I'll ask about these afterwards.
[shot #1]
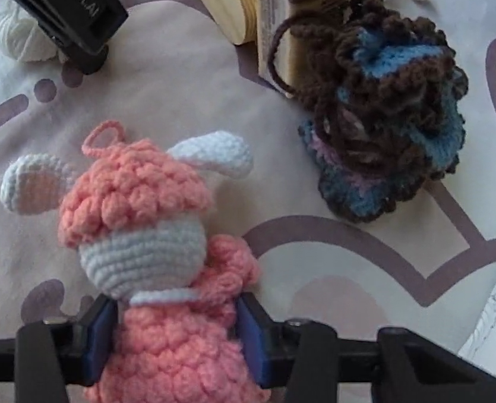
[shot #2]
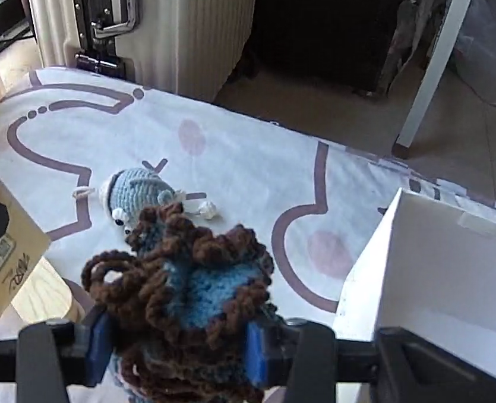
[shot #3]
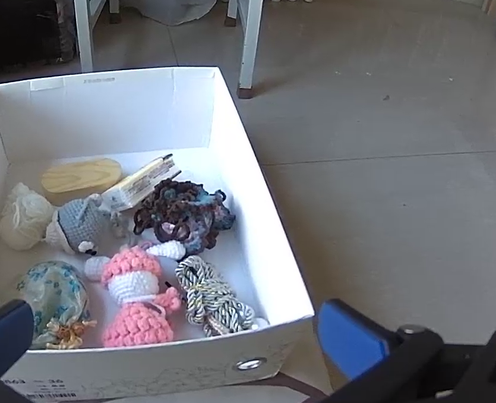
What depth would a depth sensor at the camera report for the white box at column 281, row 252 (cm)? Around 32.8 cm
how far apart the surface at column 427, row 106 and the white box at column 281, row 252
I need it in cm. Around 87.0 cm
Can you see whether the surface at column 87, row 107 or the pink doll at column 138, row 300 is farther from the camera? The surface at column 87, row 107
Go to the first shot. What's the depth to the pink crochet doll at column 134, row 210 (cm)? Around 12.2 cm
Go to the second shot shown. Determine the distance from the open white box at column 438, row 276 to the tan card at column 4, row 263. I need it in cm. Around 30.2 cm
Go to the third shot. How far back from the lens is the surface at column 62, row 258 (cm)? Around 41.1 cm
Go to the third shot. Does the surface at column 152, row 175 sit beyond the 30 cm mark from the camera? Yep
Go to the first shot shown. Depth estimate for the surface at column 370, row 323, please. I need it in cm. Around 18.7 cm
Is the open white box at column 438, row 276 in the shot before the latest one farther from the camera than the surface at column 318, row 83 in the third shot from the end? Yep
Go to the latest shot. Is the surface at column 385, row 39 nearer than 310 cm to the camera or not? Yep
